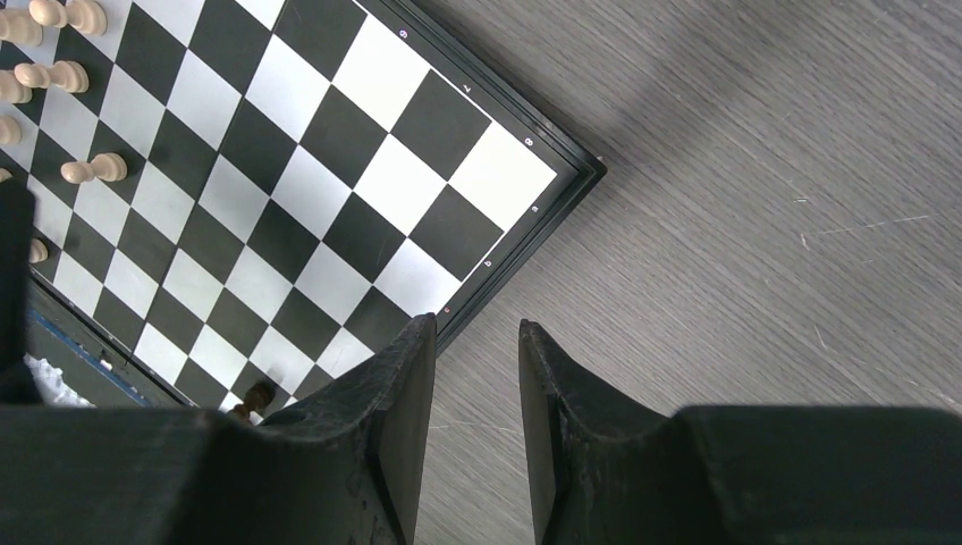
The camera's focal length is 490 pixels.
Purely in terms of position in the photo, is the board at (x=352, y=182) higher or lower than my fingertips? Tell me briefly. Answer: The board at (x=352, y=182) is higher in the photo.
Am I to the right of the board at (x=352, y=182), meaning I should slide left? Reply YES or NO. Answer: YES
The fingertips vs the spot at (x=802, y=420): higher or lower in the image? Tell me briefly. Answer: The fingertips are higher in the image.
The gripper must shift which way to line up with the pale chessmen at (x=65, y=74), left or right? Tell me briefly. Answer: The pale chessmen at (x=65, y=74)? left.
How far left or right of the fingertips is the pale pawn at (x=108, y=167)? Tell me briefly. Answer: 208 mm left, approximately.
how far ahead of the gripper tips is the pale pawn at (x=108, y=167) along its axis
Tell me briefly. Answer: 136 mm from the fingertips.
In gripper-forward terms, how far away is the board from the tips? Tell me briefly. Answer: About 106 mm along the axis.
